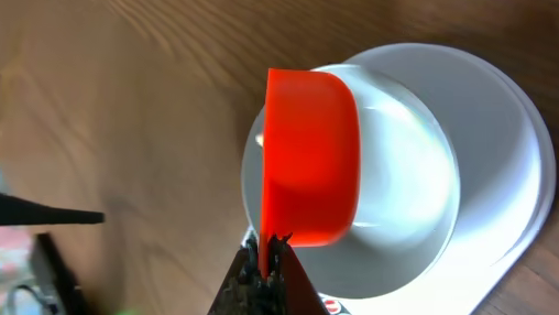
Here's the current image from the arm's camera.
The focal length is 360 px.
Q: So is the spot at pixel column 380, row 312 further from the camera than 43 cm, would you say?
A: No.
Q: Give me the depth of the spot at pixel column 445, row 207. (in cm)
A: The spot at pixel column 445, row 207 sits about 18 cm away.
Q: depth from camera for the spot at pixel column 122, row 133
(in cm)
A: 45 cm or so.
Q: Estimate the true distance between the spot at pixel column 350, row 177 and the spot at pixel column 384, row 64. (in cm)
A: approx 13 cm
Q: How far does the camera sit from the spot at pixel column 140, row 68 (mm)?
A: I'd estimate 431 mm.
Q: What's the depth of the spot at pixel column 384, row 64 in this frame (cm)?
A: Estimated at 22 cm.
